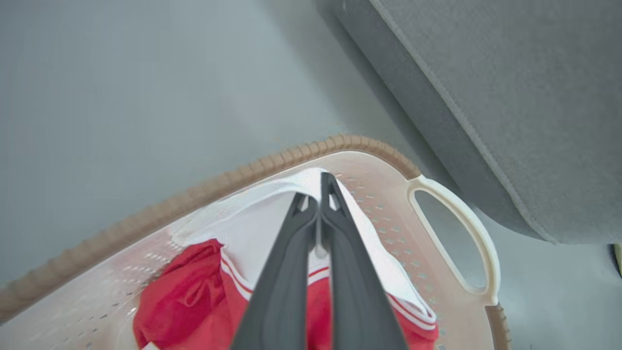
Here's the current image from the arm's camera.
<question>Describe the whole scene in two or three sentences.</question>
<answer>A dark gripper is over a pale plastic basket with a tan rim, and red and white fabric is in the basket. The basket is on a plain grey surface. A grey upholstered piece of furniture is at the upper right.</answer>
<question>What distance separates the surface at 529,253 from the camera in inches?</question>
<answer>15.4 inches</answer>
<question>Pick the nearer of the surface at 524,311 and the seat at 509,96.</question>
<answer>the seat at 509,96</answer>
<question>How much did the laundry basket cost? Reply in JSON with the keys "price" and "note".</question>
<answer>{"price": null, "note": "The photo can't show what the basket cost."}</answer>
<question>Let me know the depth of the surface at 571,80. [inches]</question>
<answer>7.7 inches</answer>
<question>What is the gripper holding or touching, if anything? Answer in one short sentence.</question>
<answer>The gripper is holding a piece of white fabric between its tips.</answer>
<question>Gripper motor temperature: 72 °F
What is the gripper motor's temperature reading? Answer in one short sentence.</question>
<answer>The gripper motor's temperature reads 72 °F.</answer>
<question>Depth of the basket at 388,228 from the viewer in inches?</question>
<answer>8.3 inches</answer>
